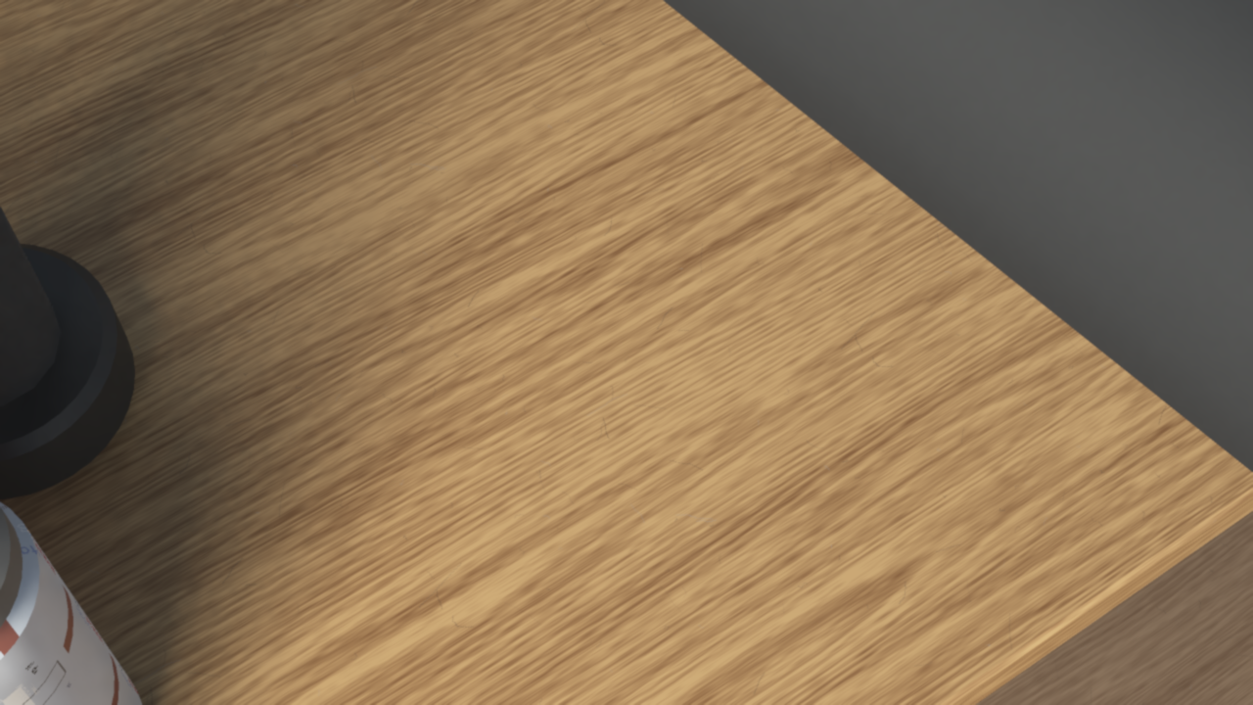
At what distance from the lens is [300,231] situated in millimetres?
682

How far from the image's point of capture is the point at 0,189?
2.265ft

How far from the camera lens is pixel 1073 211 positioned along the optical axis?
6.66 inches

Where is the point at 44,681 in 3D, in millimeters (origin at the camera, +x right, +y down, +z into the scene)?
(-157, 89, 489)

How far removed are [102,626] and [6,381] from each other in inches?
3.43

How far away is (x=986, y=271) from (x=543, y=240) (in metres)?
0.166

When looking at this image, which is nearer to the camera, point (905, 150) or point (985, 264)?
point (905, 150)

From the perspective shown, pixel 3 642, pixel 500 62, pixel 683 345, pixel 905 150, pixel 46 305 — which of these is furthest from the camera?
pixel 500 62

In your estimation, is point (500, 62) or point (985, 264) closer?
point (985, 264)

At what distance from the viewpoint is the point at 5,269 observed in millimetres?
563

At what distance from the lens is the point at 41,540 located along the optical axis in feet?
2.030

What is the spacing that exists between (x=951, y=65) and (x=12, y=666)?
0.373m

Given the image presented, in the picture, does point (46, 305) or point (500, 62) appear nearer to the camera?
point (46, 305)

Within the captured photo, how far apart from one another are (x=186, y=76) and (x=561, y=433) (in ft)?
0.719

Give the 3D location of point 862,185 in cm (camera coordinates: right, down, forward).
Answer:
(9.1, -6.4, 69.4)

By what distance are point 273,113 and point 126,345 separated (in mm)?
121

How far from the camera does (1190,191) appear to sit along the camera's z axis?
0.163 metres

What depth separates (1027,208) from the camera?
17.2 centimetres

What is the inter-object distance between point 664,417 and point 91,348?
0.199 m

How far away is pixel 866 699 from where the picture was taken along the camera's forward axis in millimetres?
593

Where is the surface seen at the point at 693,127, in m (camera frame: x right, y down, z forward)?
(0.026, -0.088, 0.707)

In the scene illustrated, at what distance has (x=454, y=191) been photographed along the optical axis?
0.692 meters

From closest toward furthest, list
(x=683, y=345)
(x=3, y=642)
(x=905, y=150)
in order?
(x=905, y=150) → (x=3, y=642) → (x=683, y=345)
